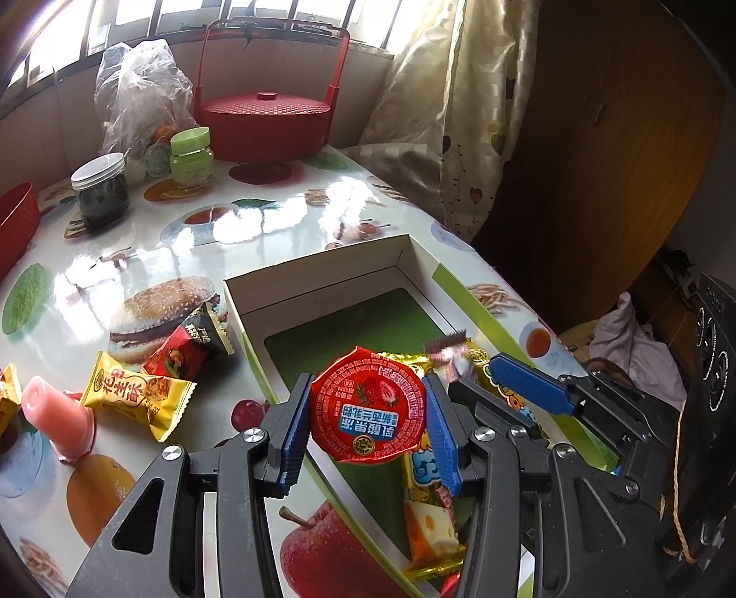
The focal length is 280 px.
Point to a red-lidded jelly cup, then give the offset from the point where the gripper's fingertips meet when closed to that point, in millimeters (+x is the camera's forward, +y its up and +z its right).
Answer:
[368,417], offset (-27, -7, 1)

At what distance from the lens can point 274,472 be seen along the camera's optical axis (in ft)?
0.219

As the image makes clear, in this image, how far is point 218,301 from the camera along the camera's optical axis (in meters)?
0.179

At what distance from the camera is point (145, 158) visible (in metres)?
0.239

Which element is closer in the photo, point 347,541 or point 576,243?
point 347,541

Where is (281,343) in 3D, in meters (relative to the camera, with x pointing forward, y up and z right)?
(0.168, -0.022, -0.052)

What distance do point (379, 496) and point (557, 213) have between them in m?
0.904

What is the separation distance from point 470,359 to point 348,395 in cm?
9.3

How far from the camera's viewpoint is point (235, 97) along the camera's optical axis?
0.331m

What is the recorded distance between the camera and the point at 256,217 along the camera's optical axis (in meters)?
0.250

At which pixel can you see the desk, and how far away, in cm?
(284, 221), 25.5 cm

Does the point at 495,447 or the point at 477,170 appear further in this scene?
the point at 477,170

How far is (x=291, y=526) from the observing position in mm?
105

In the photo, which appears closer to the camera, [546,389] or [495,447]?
[495,447]

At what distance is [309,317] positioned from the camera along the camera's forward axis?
18.7 centimetres

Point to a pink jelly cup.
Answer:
(55, 419)

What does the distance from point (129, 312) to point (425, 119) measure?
2.376ft

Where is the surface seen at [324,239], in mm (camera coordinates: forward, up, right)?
(250, 63, -37)

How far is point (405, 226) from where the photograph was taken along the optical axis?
29.5 centimetres

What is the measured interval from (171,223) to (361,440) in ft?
0.843
